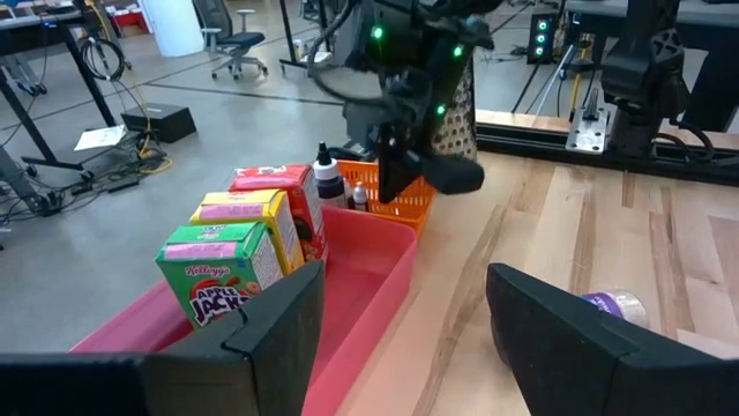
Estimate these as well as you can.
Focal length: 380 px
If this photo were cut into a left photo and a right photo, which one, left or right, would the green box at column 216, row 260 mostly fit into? left
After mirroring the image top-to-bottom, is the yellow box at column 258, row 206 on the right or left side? left
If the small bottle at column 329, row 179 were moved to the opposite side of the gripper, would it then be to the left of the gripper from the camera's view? no
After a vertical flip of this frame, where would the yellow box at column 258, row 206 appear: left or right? left
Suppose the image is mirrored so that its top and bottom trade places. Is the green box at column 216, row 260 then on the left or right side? left
